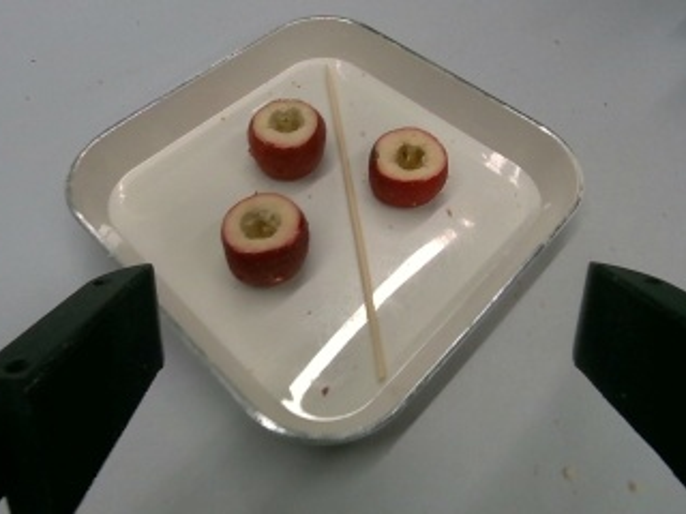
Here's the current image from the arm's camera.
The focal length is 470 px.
Is it the small white square tray at (131, 161) or pixel (187, 482) that's farther from the camera? Answer in a sentence.
The small white square tray at (131, 161) is more distant.
depth from camera for the thin wooden skewer at (354, 219)
Measure in centimeters. No need to be exact. Tell me briefly.
18 cm.
Range to pixel (93, 142)? Measure in centimeters. No need to be exact. Tell me briefly.
Roughly 17 cm.
